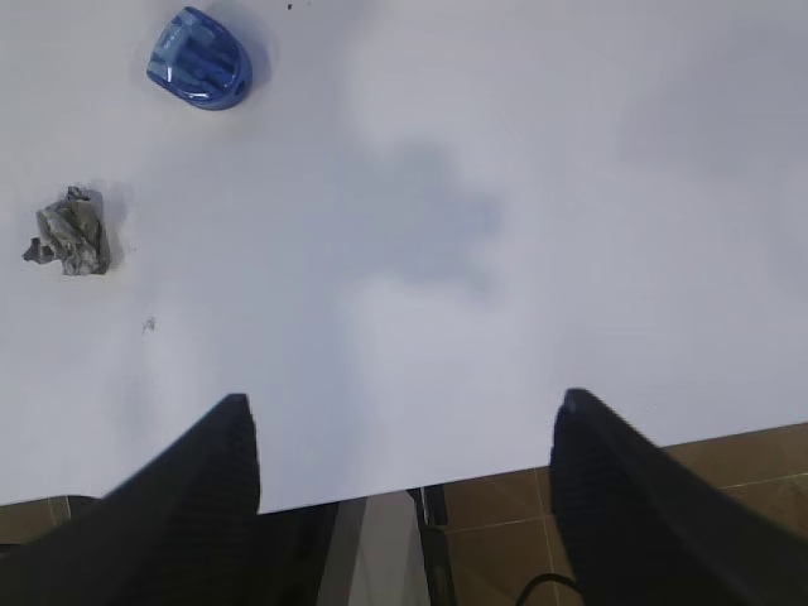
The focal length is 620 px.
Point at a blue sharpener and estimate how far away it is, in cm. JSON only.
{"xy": [200, 57], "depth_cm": 26.6}
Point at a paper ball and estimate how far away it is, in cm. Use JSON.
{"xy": [73, 232], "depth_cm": 26.9}
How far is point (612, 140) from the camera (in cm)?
27.7
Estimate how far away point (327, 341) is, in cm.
28.7
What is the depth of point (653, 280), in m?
0.281
